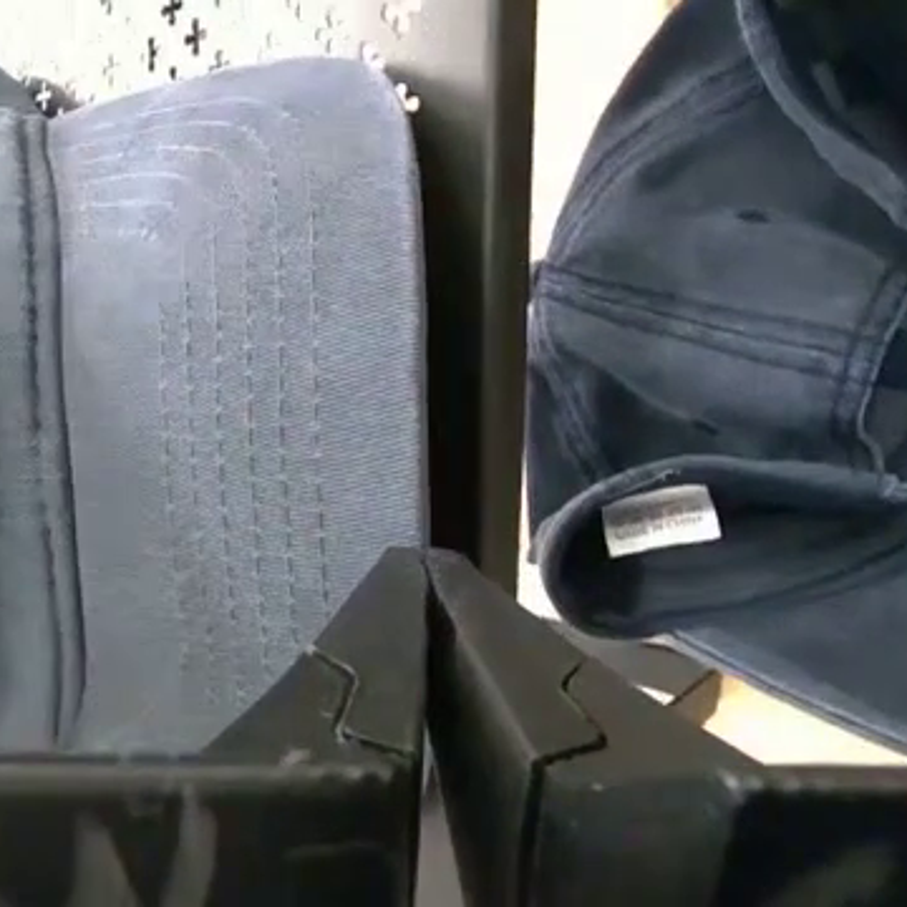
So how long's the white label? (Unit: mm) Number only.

31

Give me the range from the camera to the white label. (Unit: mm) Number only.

233

